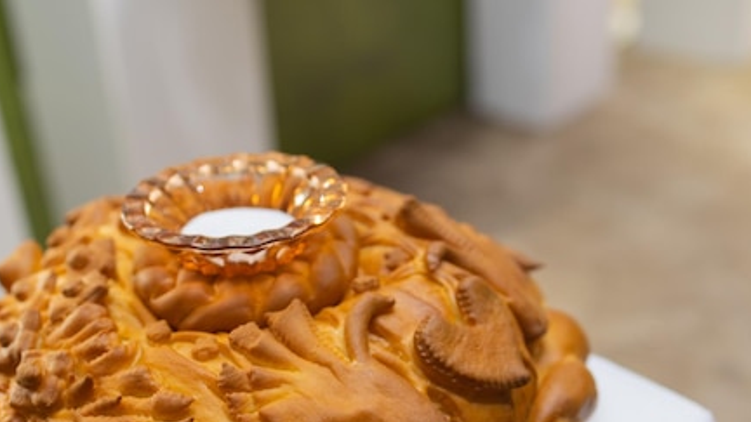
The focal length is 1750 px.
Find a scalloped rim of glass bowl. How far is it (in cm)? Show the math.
Position in the image: (235, 190)
Edges: (122, 217), (345, 197)
Apparent size = √((345 − 122)² + (217 − 197)²) = 224 px
True size ≈ 9.0 cm
Depth = focal length × true size / apparent size = 1750 × 9.0 / 224 = 70.3 cm
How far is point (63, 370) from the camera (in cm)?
62.9
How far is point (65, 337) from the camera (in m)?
0.645
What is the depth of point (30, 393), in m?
0.627
